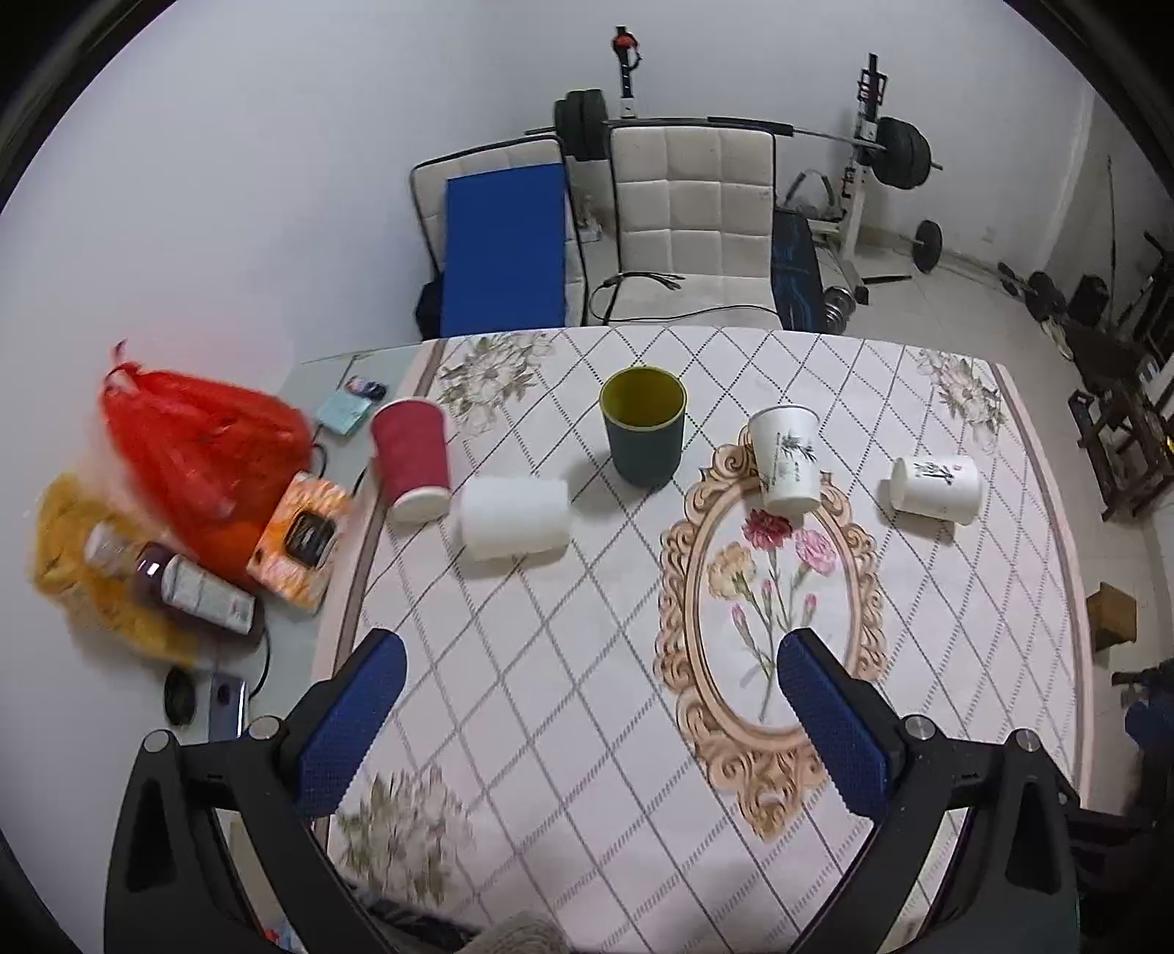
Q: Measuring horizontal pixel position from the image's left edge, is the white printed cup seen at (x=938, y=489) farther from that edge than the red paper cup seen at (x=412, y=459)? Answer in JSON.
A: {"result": "yes"}
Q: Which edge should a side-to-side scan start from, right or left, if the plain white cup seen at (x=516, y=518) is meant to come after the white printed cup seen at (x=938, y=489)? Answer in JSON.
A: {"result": "right"}
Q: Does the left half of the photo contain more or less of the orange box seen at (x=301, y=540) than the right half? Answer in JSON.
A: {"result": "more"}
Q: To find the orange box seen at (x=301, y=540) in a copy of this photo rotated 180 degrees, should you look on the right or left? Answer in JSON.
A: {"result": "right"}
